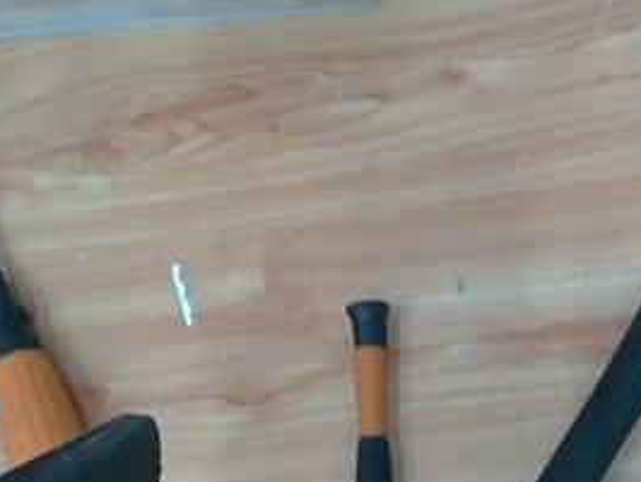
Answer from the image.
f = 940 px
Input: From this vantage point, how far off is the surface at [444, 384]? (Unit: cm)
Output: 32.9 cm
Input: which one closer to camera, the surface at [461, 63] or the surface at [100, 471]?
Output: the surface at [100, 471]
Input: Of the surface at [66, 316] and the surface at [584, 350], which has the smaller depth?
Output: the surface at [584, 350]
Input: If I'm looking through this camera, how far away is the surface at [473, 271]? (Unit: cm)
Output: 34.1 cm
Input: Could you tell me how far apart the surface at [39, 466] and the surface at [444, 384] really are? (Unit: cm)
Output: 21.9 cm
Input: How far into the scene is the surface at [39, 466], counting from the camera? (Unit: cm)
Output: 12.6 cm
